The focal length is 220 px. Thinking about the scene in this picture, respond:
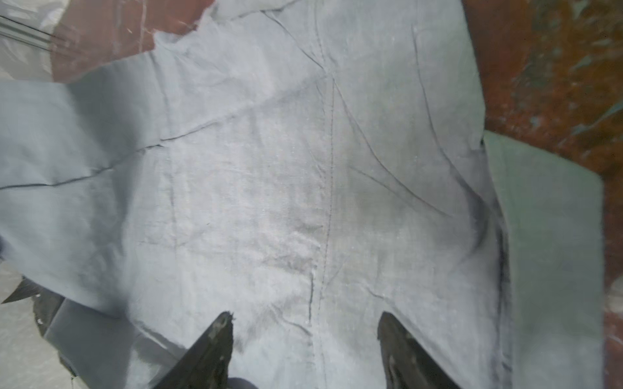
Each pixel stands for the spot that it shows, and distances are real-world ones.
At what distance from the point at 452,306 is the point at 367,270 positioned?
50mm

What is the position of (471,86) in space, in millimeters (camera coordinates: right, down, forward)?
(80, -51, 115)

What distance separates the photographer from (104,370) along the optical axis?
29.3cm

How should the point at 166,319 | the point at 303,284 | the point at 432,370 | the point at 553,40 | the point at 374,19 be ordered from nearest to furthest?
1. the point at 432,370
2. the point at 553,40
3. the point at 374,19
4. the point at 303,284
5. the point at 166,319

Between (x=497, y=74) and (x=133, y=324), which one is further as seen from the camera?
(x=133, y=324)

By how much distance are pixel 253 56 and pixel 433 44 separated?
136mm

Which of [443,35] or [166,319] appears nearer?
[443,35]

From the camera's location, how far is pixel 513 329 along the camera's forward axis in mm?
117

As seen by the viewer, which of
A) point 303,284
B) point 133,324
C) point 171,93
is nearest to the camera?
point 303,284

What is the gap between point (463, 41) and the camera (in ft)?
0.39

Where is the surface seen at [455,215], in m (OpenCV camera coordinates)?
(0.080, 0.011, 0.126)

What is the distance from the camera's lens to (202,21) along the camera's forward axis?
8.64 inches

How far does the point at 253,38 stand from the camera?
0.19 m

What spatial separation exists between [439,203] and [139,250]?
14.53 inches

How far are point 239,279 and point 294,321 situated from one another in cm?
6.5

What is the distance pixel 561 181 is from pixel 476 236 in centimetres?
4.0

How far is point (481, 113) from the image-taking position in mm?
113

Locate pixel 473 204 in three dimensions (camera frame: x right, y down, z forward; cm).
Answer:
(8.6, 0.5, 12.1)

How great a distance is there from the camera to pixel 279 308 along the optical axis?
0.599 ft

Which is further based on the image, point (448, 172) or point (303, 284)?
point (303, 284)

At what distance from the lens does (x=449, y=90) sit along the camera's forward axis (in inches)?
4.75

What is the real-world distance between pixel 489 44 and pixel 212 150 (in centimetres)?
21.9

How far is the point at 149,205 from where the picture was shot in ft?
0.93
